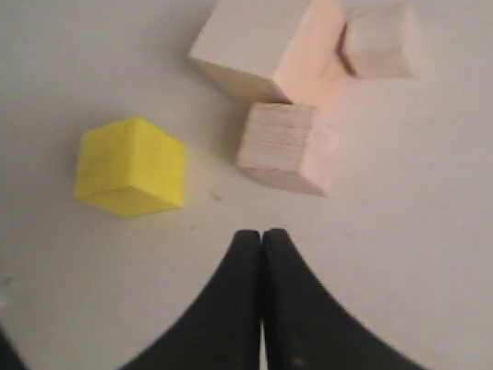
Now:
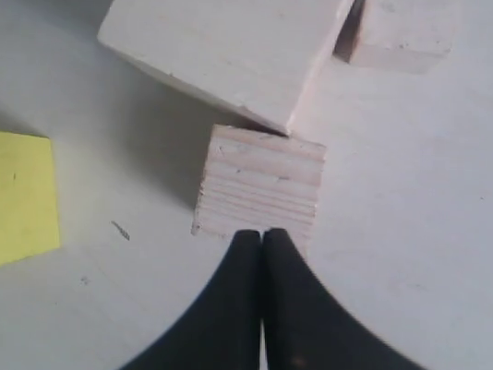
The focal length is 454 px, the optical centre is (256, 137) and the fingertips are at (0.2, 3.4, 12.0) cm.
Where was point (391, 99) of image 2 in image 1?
[390, 99]
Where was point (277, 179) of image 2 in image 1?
[286, 128]
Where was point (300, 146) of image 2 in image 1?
[300, 107]
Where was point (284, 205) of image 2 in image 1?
[289, 142]
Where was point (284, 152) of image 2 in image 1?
[290, 112]
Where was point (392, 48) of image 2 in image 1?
[364, 51]
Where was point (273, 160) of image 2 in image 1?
[284, 117]
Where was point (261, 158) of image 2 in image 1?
[277, 117]
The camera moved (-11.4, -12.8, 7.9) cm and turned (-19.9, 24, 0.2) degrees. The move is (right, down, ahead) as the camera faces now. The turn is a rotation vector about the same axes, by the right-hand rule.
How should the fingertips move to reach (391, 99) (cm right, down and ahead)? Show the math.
Match in image 1: (390, 99)
Lens distortion: small
Without the rotation = (390, 99) rotated by (19.9, -24, -0.2) degrees = (197, -70)
Parallax in x = 197 − 391 = -194 px
Pixels from centre = 197 − 256 = -59 px
Depth = (focal length × move right − pixels from centre × move ahead) ÷ parallax = (454 × (-11.4) − (-59) × 7.9) ÷ (-194) = (-5175.6 − (-466.1)) ÷ (-194) = -4709.5 ÷ (-194) = 24.3 cm
Right of the camera = (x − centre x) × depth ÷ focal length = (391 − 256) × 24.3 ÷ 454 = 7.2 cm
Down from the camera = (y − centre y) × depth ÷ focal length = (99 − 137) × 24.3 ÷ 454 = -2.0 cm
Offset = (right, down, depth) − fingertips = (7.2, -2.0, 24.3) − (0.2, 3.4, 12.0) = (7.0, -5.4, 12.3) cm
Would closing now pinch that exact spot? no
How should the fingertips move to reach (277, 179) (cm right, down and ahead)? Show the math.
Match in image 1: (286, 128)
Lens distortion: small
Without the rotation = (286, 128) rotated by (19.9, -24, -0.2) degrees = (81, -46)
Parallax in y = -46 − 179 = -225 px
Pixels from centre = -46 − 137 = -183 px
Depth = (focal length × move down − pixels from centre × move ahead) ÷ parallax = (454 × (-12.8) − (-183) × 7.9) ÷ (-225) = (-5811.2 − (-1445.7)) ÷ (-225) = -4365.5 ÷ (-225) = 19.4 cm
Right of the camera = (x − centre x) × depth ÷ focal length = (277 − 256) × 19.4 ÷ 454 = 0.9 cm
Down from the camera = (y − centre y) × depth ÷ focal length = (179 − 137) × 19.4 ÷ 454 = 1.8 cm
Offset = (right, down, depth) − fingertips = (0.9, 1.8, 19.4) − (0.2, 3.4, 12.0) = (0.7, -1.6, 7.4) cm
Would closing now pinch that exact spot? no
